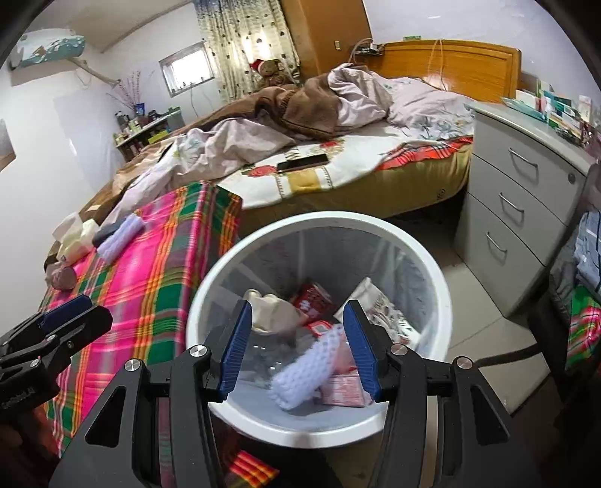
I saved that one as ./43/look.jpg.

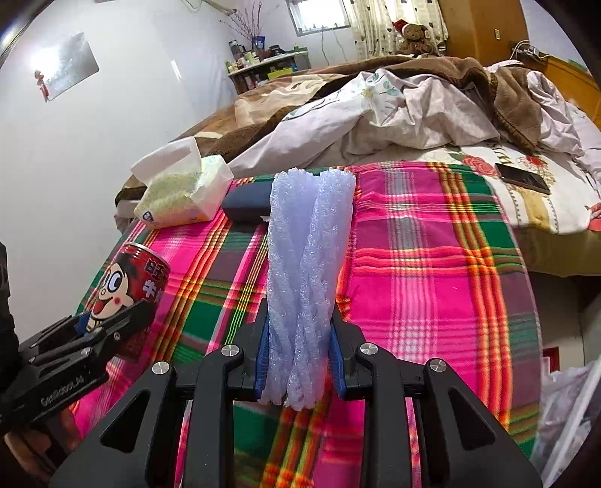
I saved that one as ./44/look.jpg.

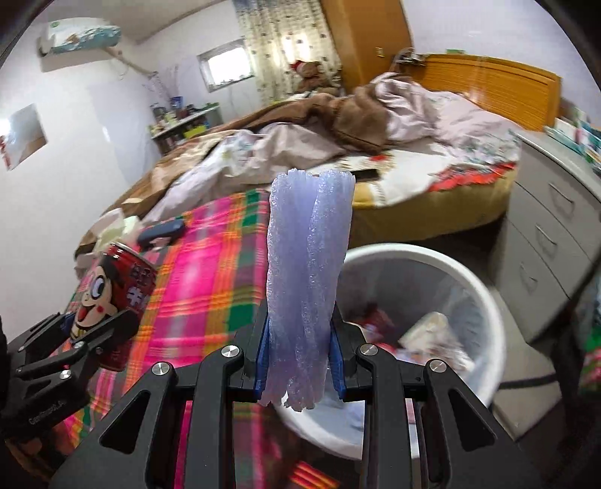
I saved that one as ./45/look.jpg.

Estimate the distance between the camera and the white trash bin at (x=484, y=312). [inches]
7.0 inches
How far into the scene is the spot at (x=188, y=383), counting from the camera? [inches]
2.5 inches
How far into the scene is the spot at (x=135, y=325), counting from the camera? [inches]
4.7 inches
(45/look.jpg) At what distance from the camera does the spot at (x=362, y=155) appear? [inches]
30.8 inches
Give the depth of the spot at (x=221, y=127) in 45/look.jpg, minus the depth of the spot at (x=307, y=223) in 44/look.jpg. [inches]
58.4 inches
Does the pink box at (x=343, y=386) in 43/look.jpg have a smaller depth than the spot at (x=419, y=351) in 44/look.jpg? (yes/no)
no
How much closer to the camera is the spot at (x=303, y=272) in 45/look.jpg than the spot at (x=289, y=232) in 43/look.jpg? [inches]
7.6 inches
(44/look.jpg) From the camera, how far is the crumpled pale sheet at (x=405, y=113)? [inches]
16.5 inches
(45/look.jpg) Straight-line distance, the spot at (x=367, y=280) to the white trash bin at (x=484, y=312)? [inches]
6.4 inches
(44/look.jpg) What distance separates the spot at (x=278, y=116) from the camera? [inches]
17.1 inches
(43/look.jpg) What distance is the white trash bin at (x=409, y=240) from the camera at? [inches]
8.3 inches
